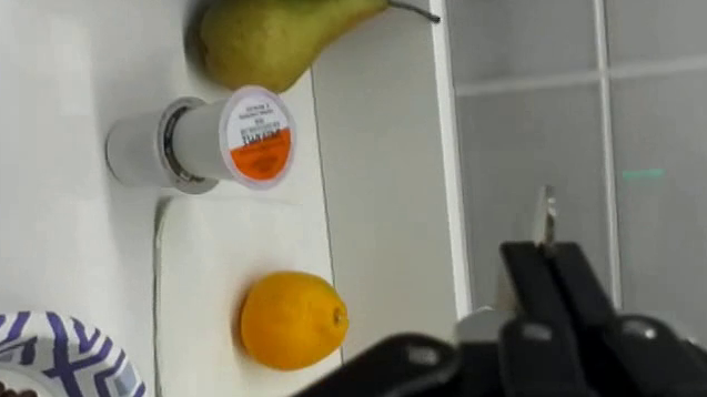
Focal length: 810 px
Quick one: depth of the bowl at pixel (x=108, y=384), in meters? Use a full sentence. In camera coordinates, the bowl at pixel (x=108, y=384) has a depth of 0.390 meters.
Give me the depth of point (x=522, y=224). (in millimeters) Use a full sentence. From the viewpoint of this photo, point (x=522, y=224) is 532 millimeters away.
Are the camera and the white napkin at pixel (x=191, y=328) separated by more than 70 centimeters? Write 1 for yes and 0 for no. 0
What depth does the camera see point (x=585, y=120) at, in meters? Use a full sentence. The distance between the lens and point (x=585, y=120) is 0.511 meters.
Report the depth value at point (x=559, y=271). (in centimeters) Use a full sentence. From where the picture was taken, point (x=559, y=271) is about 14.8 centimeters away.
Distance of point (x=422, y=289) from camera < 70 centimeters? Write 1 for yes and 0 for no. 1
